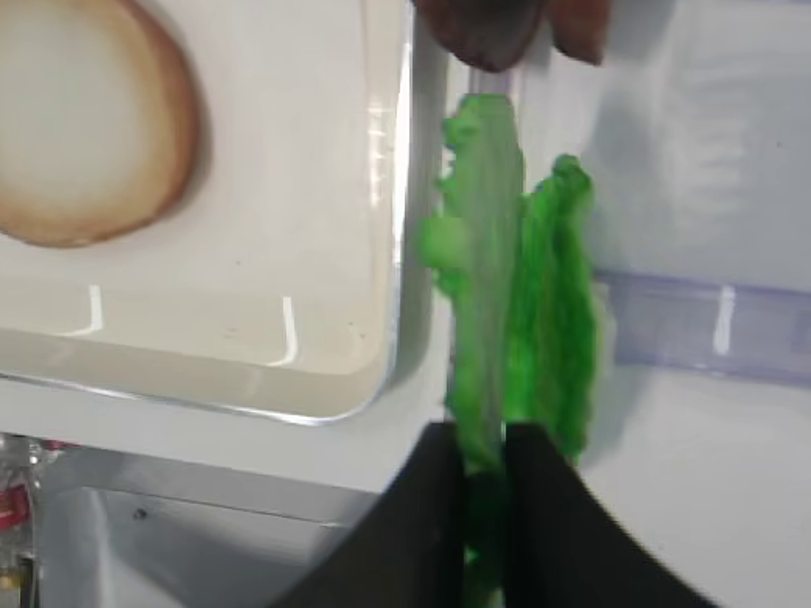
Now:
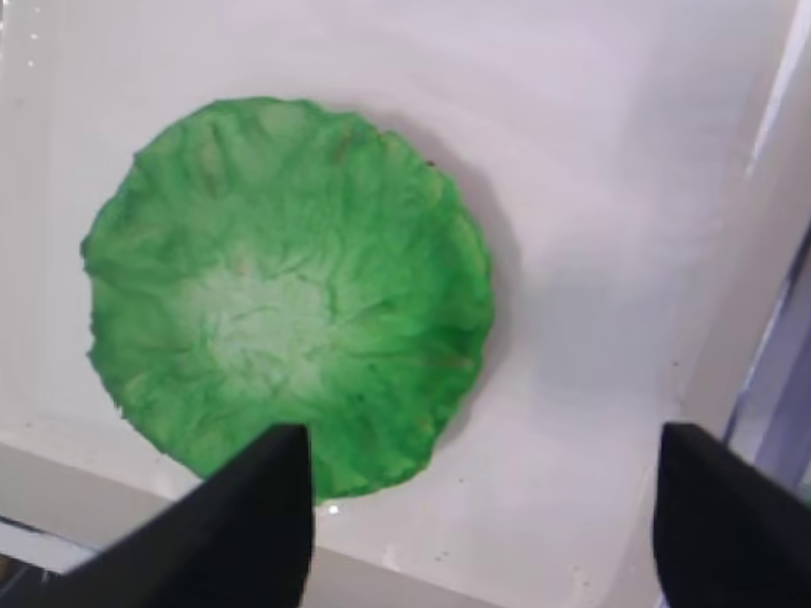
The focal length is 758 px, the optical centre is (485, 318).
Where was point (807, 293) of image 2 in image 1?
hidden
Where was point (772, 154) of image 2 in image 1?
out of view
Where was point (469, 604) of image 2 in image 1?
[266, 372]
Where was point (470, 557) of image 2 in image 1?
[260, 331]
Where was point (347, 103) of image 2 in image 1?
out of view
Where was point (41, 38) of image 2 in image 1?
out of view
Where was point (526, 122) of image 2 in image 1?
out of view
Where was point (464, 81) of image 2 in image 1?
out of view
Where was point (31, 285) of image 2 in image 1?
out of view
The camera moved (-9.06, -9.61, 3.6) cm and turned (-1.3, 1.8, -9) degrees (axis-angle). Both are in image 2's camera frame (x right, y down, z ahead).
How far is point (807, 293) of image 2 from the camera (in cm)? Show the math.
In image 1: hidden, so can't triangulate
Depth ≈ 22.1 cm
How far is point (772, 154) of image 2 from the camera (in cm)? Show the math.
In image 1: out of view, so can't triangulate
Depth ≈ 21.1 cm
